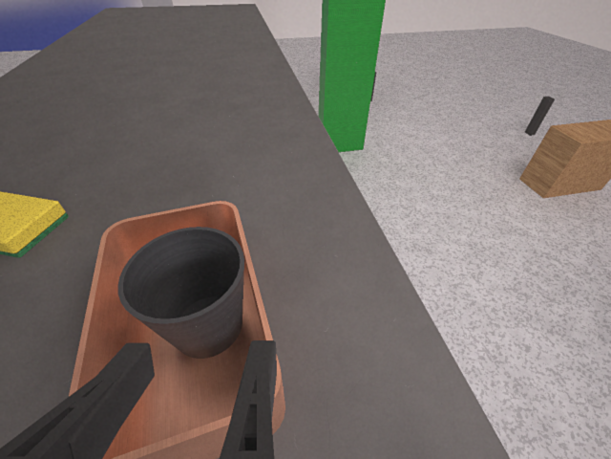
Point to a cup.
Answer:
(187,288)

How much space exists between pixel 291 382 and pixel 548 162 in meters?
1.854

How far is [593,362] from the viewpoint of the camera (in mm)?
977

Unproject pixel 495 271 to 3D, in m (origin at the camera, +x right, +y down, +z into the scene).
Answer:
(0.780, 0.171, 1.244)

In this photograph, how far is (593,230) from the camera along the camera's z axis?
141.5cm

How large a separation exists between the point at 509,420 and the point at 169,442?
3.459 ft

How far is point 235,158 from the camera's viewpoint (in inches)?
17.87

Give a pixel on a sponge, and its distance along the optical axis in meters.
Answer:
[26, 222], 0.316 meters

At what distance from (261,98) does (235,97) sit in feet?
0.177

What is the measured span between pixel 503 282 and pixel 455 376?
1187mm

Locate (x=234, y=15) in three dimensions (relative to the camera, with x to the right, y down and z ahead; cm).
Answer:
(-29.6, -88.9, 125.9)

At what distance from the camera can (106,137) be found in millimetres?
500

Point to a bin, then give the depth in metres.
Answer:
[178,374], 0.227 metres

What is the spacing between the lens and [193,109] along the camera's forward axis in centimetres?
58.1

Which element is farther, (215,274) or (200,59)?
(200,59)

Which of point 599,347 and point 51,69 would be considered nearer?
point 51,69

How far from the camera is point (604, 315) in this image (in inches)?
43.32

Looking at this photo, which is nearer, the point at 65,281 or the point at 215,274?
the point at 215,274

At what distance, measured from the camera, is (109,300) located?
0.234 meters

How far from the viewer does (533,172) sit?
1619 mm
